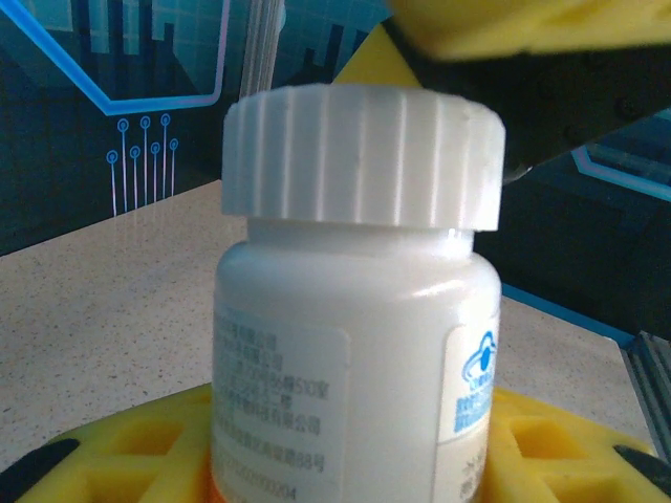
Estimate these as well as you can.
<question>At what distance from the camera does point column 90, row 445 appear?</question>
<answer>Approximately 6.3 centimetres.</answer>
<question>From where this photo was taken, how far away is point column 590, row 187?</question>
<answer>Point column 590, row 187 sits about 59.1 centimetres away.</answer>
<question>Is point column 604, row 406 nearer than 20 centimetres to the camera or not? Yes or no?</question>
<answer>No.</answer>
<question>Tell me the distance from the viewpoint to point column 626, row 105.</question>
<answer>Its depth is about 10.0 centimetres.</answer>
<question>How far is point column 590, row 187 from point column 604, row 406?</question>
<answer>About 30.7 centimetres apart.</answer>
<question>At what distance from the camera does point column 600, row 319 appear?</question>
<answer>I'd estimate 65.2 centimetres.</answer>
